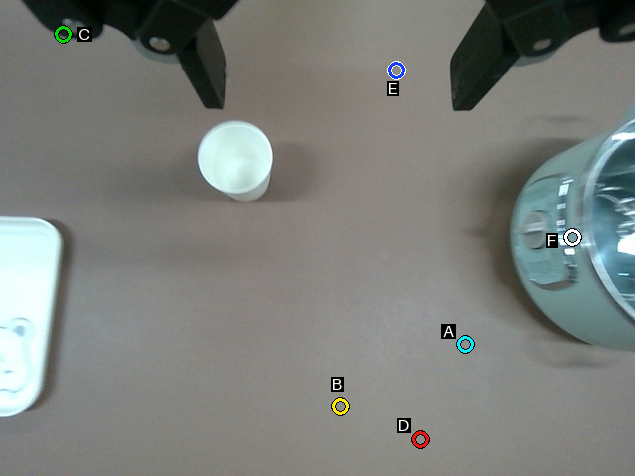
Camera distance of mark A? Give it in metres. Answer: 0.462 metres, roughly.
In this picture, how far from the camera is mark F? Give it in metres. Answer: The depth is 0.358 metres.
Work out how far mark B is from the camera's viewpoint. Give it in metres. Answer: It's about 0.445 metres away.
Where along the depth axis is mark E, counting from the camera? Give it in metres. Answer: Maybe 0.514 metres.
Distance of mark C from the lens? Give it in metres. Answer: Somewhere near 0.097 metres.
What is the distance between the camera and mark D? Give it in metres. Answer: It's about 0.442 metres away.
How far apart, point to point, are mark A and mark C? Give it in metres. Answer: Around 0.477 metres, point to point.
